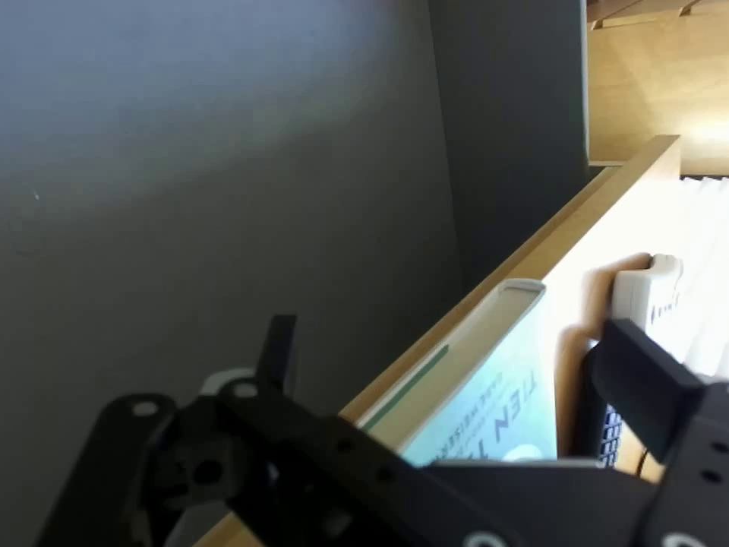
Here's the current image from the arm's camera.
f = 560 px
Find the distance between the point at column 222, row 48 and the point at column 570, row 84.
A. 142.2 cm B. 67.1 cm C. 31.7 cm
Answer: C.
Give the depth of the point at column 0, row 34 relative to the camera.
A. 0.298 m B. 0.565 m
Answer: A.
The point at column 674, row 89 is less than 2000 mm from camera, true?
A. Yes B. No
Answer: A.
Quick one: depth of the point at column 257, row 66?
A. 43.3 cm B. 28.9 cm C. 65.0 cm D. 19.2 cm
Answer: A.
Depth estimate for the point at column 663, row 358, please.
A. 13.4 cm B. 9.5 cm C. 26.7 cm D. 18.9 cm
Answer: A.
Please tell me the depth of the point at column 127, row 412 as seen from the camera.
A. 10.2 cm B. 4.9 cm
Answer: A.
